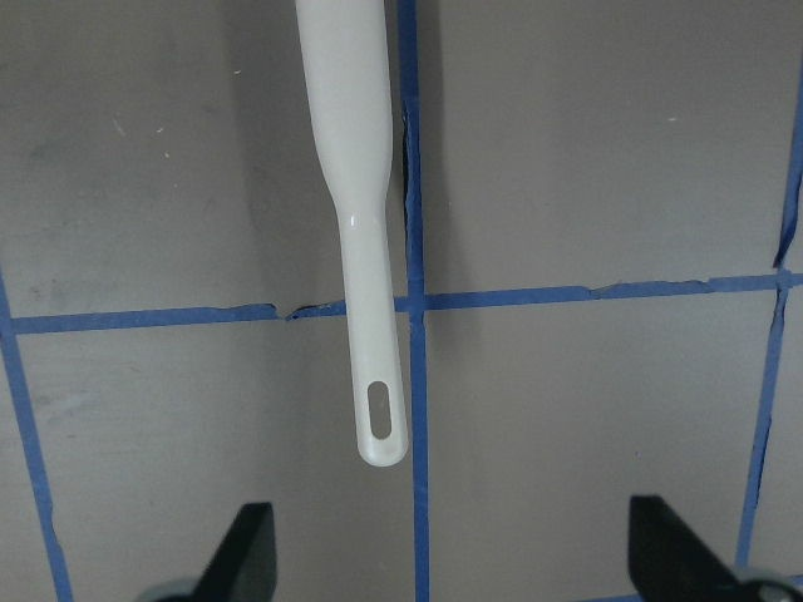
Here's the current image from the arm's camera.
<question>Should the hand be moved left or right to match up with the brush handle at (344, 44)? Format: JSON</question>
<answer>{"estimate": "left"}</answer>
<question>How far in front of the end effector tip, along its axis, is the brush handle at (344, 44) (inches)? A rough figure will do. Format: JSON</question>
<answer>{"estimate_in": 5}</answer>
